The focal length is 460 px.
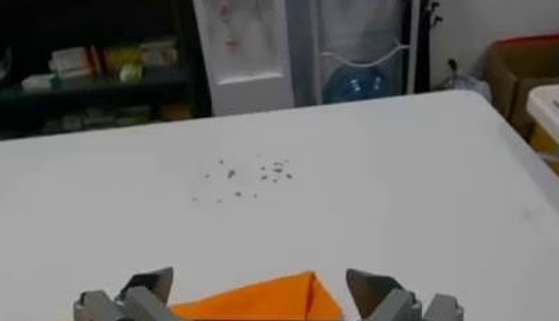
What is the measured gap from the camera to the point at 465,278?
381 millimetres

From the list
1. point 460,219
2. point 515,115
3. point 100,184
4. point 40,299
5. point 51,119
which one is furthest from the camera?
point 51,119

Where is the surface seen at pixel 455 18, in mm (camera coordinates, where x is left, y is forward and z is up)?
(-714, 1946, 578)

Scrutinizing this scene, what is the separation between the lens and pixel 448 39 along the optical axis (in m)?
1.991

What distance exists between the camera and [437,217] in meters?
0.443

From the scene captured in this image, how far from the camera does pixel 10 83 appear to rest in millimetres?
1848

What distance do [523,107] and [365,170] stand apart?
4.713 ft

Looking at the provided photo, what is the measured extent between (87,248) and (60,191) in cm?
12.7

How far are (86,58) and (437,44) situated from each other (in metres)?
1.474

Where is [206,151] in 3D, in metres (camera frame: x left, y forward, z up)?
(0.095, 0.585, 0.011)

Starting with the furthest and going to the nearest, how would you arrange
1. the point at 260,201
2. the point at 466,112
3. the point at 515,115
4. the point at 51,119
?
the point at 51,119
the point at 515,115
the point at 466,112
the point at 260,201

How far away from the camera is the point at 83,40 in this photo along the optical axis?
1903 millimetres

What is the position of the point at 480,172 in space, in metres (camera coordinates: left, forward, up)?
(-0.209, 0.497, -0.013)

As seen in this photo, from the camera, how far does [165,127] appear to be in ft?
2.114

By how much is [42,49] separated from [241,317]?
1.953 meters

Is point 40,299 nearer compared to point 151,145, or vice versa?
point 40,299

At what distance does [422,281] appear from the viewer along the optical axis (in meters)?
0.382

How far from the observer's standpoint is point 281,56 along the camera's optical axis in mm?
1616

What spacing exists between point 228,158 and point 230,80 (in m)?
1.121

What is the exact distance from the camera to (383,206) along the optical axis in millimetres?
464

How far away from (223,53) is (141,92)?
57.5cm

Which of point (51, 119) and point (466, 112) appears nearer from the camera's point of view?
point (466, 112)

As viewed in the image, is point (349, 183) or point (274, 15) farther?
point (274, 15)
